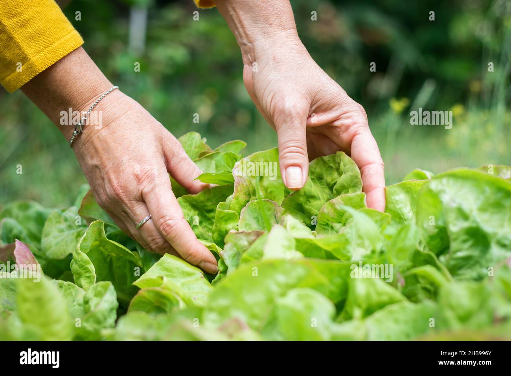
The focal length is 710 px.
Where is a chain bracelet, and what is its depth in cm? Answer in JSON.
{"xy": [81, 124], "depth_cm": 58.6}
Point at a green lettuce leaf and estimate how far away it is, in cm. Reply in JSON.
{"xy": [105, 263], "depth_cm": 54.0}
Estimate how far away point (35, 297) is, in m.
0.399
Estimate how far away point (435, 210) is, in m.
0.456
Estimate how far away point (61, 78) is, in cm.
58.4
